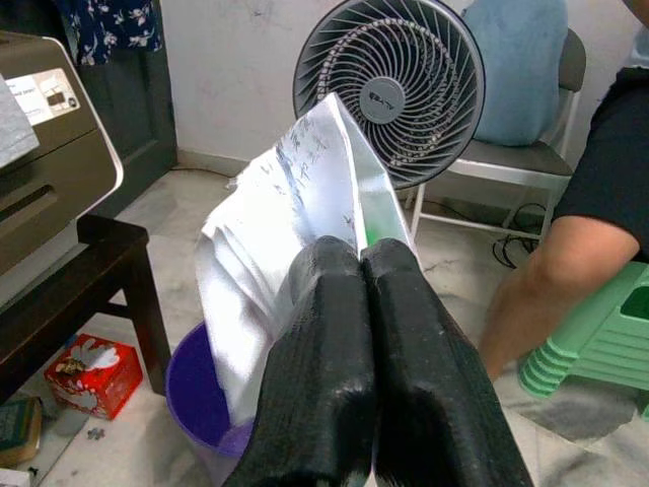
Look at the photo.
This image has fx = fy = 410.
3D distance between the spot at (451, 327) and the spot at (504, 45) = 1357 millimeters.
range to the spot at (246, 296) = 124 millimeters.
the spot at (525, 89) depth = 1202 millimeters.
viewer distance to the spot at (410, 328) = 63 millimeters.
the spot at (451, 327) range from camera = 66 millimeters.
